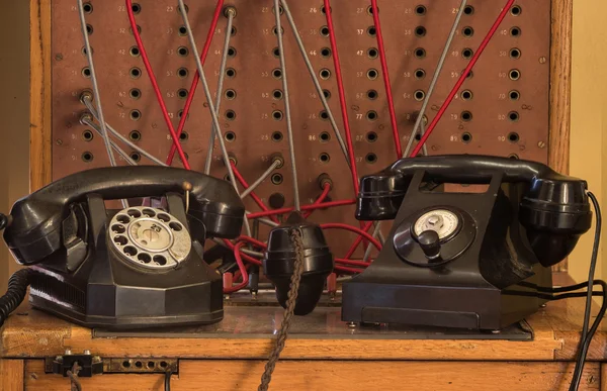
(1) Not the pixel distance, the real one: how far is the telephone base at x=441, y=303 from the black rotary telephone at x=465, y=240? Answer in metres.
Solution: about 0.08 metres
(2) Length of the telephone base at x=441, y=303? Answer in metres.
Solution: about 0.19 metres
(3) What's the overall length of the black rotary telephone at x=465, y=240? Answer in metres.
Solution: about 0.25 metres
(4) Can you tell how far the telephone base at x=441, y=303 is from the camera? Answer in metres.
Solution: about 1.27 metres
